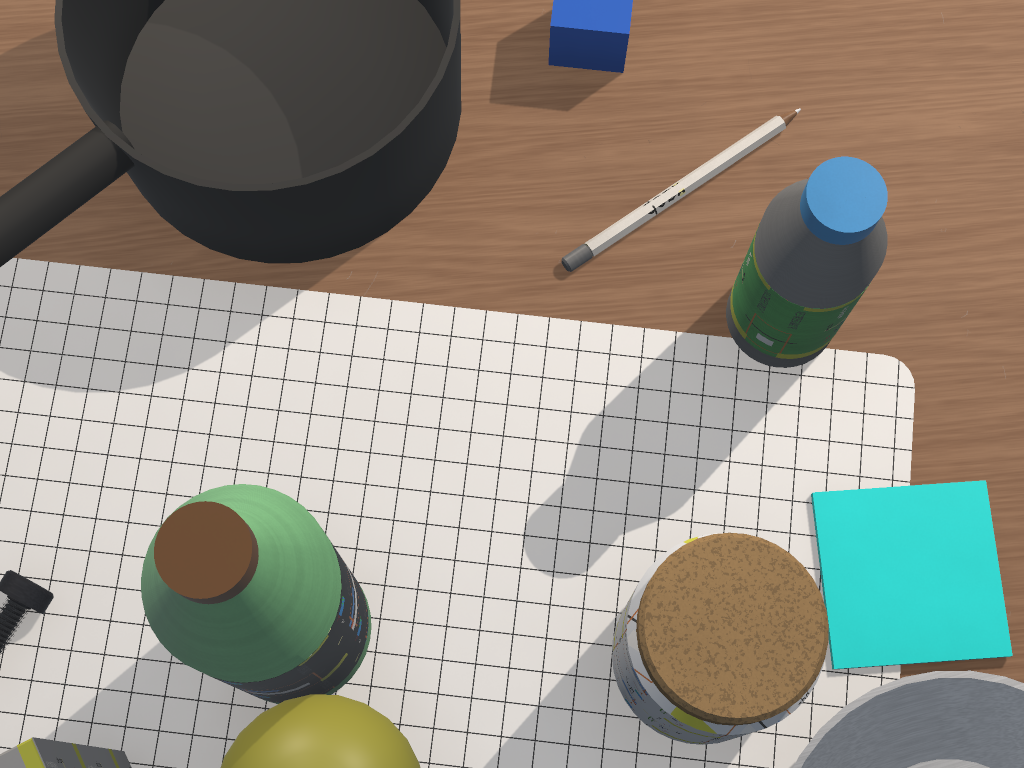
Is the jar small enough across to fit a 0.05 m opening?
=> no
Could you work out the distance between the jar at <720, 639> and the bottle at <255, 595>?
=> about 0.171 m
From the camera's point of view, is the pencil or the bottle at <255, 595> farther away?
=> the pencil
